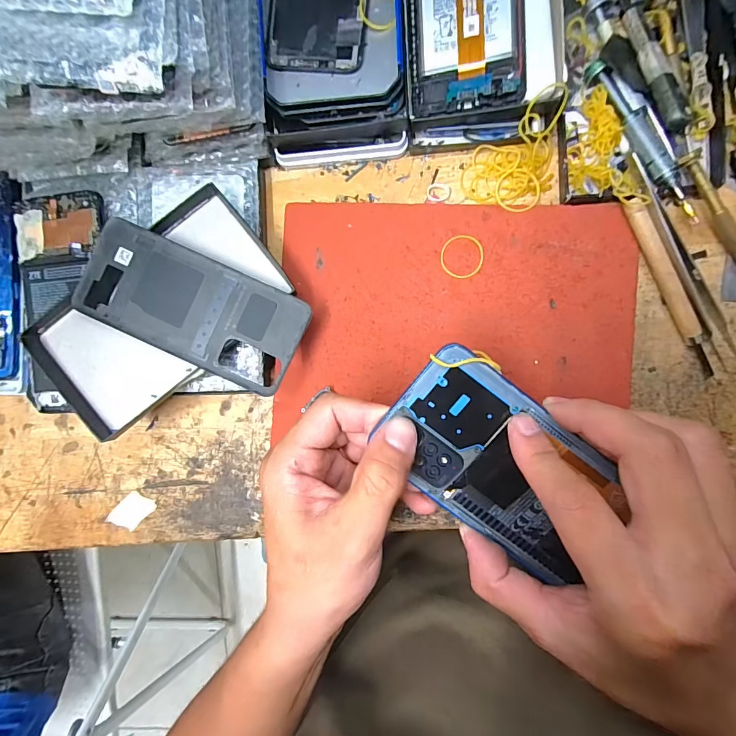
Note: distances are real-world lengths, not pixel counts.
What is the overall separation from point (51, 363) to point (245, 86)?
0.761ft

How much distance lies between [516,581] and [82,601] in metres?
0.733

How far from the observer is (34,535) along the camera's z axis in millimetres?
330

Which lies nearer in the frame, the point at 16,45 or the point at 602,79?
the point at 16,45

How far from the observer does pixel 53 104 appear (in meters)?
0.212

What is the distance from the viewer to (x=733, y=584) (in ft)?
0.464

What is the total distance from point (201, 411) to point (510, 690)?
0.283 metres

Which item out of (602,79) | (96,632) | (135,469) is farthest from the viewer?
(96,632)

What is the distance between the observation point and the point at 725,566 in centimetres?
14.2

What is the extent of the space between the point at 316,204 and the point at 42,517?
34.0cm

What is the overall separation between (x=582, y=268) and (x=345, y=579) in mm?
248

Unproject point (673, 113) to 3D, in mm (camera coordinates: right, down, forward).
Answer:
(191, -160, 257)

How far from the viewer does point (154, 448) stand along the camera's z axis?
322 millimetres

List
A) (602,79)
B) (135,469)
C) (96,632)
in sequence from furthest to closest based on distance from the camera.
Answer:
(96,632) → (135,469) → (602,79)

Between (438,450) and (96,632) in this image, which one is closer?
(438,450)

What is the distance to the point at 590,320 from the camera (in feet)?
0.914

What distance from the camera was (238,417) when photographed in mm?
316

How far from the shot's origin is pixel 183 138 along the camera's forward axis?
0.283 m

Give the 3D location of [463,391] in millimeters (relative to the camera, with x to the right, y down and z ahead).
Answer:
(47, 11, 198)

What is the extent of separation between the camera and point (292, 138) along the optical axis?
11.64 inches

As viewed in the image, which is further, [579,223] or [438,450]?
[579,223]

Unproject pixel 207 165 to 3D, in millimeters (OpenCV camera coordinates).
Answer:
(-119, -150, 298)

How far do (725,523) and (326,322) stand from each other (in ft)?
0.792
